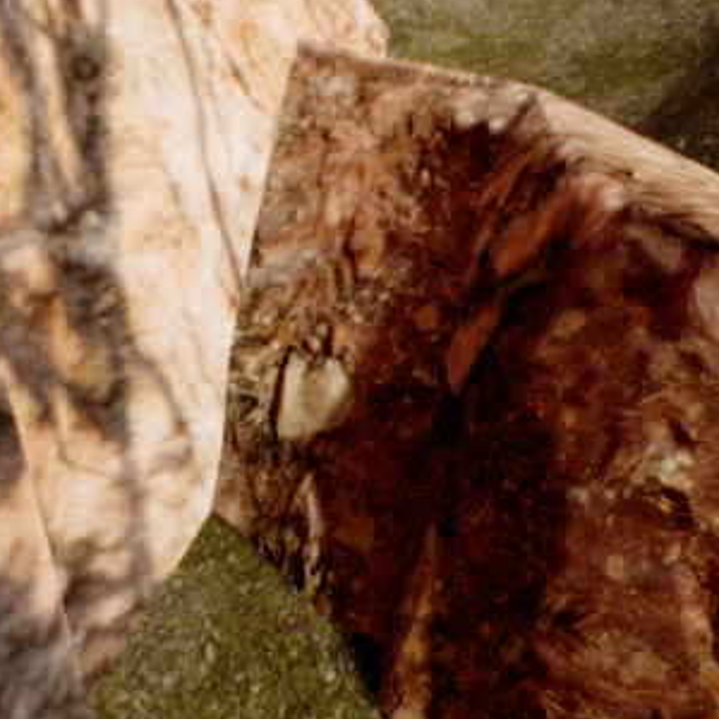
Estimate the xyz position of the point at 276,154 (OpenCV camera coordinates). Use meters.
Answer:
(-0.87, -2.21, 8.32)

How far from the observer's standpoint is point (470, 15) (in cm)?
1169

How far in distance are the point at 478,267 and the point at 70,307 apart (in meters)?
3.12

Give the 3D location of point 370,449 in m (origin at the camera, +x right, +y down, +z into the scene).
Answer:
(0.10, 0.69, 5.88)

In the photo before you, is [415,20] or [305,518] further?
[415,20]

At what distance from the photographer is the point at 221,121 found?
765 cm

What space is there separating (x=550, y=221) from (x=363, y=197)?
2758 millimetres

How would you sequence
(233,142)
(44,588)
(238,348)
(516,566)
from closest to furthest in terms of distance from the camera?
(44,588) → (516,566) → (238,348) → (233,142)

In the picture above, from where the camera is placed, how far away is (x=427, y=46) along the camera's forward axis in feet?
37.1

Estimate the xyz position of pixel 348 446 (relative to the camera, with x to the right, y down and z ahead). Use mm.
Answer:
(-70, 683, 5986)

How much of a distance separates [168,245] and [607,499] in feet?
14.1

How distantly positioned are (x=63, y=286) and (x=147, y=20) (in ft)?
9.05

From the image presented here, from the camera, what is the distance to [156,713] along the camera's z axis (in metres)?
5.25

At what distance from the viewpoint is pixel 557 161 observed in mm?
5553

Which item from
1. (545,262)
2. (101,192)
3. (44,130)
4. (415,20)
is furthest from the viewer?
(415,20)

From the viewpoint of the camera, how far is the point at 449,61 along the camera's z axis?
35.9 ft

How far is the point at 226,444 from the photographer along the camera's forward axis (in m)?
6.76

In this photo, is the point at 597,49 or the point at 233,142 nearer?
the point at 233,142

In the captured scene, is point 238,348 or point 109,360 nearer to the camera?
point 109,360

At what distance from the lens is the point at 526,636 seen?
13.5 ft

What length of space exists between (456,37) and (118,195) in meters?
7.06

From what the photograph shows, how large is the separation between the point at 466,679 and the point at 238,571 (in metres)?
2.20

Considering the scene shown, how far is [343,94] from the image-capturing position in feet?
28.1
